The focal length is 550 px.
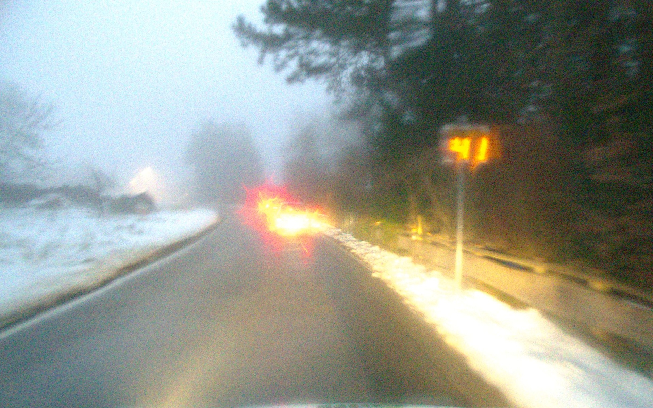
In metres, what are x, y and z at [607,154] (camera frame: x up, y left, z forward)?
(0.44, -2.81, 5.59)

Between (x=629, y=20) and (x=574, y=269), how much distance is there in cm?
276

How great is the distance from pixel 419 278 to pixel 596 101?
17.5 ft

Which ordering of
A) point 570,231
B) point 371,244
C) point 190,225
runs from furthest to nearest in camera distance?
point 190,225
point 371,244
point 570,231

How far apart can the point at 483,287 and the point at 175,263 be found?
7.61 metres

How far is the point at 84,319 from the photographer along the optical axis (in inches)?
275

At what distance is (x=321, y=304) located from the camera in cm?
826

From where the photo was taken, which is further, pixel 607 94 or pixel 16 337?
pixel 16 337

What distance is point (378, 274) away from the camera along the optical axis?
472 inches

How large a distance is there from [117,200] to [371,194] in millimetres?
26313

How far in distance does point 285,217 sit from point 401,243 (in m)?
9.05

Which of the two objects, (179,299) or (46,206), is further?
(46,206)

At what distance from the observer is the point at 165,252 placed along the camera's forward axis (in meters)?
15.8

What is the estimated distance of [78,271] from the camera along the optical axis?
10694 millimetres

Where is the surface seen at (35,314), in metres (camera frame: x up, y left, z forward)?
(-1.47, 4.00, 7.42)

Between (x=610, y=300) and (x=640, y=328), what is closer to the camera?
(x=640, y=328)

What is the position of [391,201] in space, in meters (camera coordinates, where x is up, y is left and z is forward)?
(-0.01, -1.70, 15.68)

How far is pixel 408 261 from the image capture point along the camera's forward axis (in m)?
14.1

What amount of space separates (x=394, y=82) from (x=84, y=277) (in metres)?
9.49

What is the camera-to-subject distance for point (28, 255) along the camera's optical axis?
12404 mm

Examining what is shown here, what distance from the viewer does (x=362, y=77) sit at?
18049 mm

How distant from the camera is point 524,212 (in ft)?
24.1

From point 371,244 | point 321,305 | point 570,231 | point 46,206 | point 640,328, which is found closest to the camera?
point 640,328
